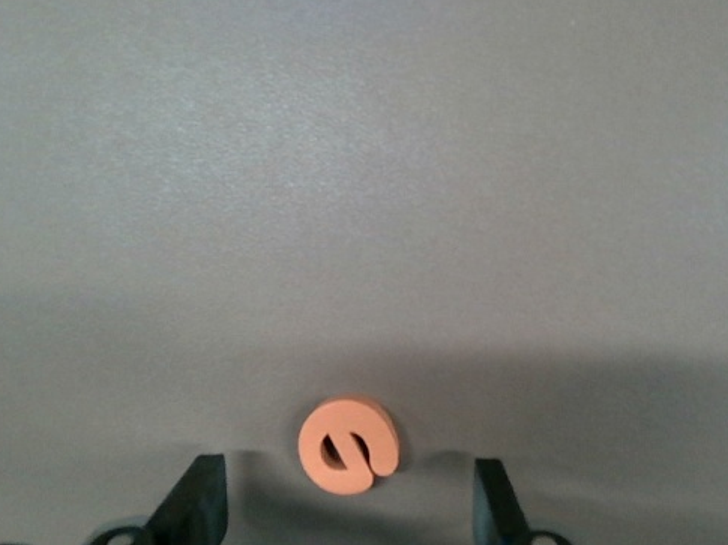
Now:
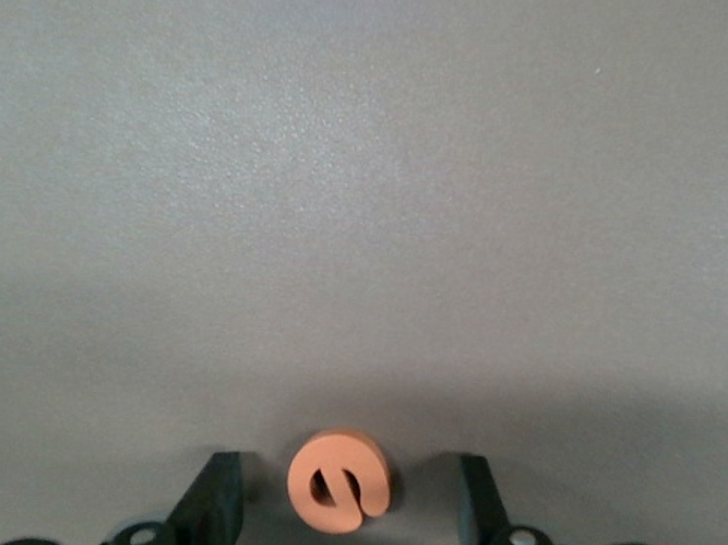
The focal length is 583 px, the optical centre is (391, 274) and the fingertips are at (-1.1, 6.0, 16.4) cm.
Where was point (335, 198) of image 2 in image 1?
[323, 172]
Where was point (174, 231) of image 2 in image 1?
[170, 216]
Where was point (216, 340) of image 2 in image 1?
[219, 318]
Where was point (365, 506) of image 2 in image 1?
[375, 467]
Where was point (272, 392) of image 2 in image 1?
[276, 365]
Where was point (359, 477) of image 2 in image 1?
[367, 439]
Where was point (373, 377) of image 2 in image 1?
[375, 343]
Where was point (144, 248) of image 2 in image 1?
[142, 235]
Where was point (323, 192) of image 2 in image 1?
[311, 167]
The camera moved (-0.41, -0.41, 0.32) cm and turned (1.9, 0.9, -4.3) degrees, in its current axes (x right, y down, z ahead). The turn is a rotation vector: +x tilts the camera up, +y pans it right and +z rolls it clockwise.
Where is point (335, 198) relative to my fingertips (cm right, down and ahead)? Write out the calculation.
Match in image 1: (323, 172)
Lens distortion: small
Without the rotation = (323, 172) rotated by (-1.9, -0.9, 4.3) degrees = (321, 187)
Shift in x = 321 − 335 = -14 px
Pixels from centre = 321 − 391 = -70 px
Depth = (focal length × move right − pixels from centre × move ahead) / shift = (583 × (-0.41) − (-70) × 0.32) / (-14) = (-239.03 − (-22.4)) / (-14) = -216.63 / (-14) = 15.5 cm
Right of the camera = (x − centre x) × depth / focal length = (335 − 391) × 15.5 / 583 = -1.5 cm
Down from the camera = (y − centre y) × depth / focal length = (198 − 274) × 15.5 / 583 = -2.0 cm
Offset = (right, down, depth) − fingertips = (-1.5, -2.0, 15.5) − (-1.1, 6.0, 16.4) = (-0.4, -8.0, -0.9) cm
Between the fingers? no
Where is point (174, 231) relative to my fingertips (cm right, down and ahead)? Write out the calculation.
Match in image 1: (170, 216)
Lens distortion: small
Without the rotation = (170, 216) rotated by (-1.9, -0.9, 4.3) degrees = (164, 218)
Shift in y = 218 − 231 = -13 px
Pixels from centre = 218 − 274 = -56 px
Depth = (focal length × move down − pixels from centre × move ahead) / shift = (583 × (-0.41) − (-56) × 0.32) / (-13) = (-239.03 − (-17.92)) / (-13) = -221.11 / (-13) = 17.0 cm
Right of the camera = (x − centre x) × depth / focal length = (174 − 391) × 17.0 / 583 = -6.3 cm
Down from the camera = (y − centre y) × depth / focal length = (231 − 274) × 17.0 / 583 = -1.3 cm
Offset = (right, down, depth) − fingertips = (-6.3, -1.3, 17.0) − (-1.1, 6.0, 16.4) = (-5.2, -7.3, 0.6) cm
Between the fingers? no
